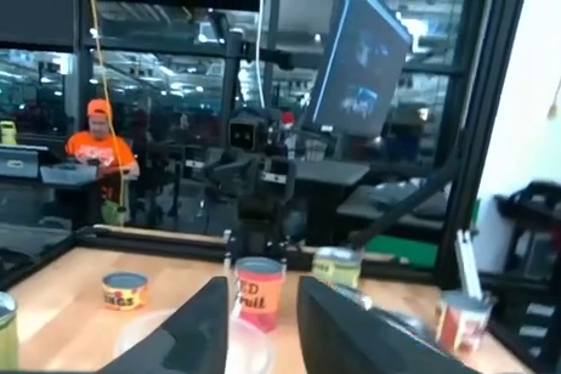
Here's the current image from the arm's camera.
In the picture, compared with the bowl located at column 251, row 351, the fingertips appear higher.
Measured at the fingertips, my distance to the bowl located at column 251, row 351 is 0.332 m.
